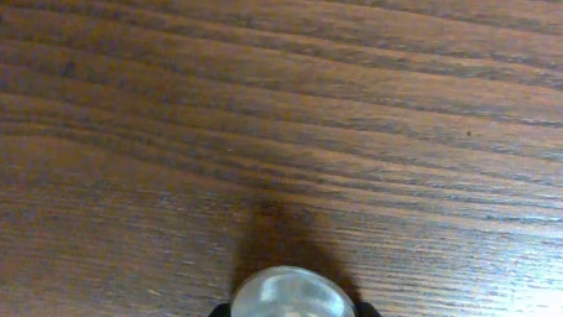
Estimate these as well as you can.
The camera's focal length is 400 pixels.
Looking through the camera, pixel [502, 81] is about 8.1 cm away.
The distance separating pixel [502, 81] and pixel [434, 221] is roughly 3.3 cm.
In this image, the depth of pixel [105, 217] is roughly 9.6 cm.
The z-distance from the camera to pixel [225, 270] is 9.5 cm.
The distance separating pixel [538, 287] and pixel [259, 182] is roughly 7.0 cm.
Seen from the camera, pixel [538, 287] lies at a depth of 8.9 cm.
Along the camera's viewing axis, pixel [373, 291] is 9.3 cm out.
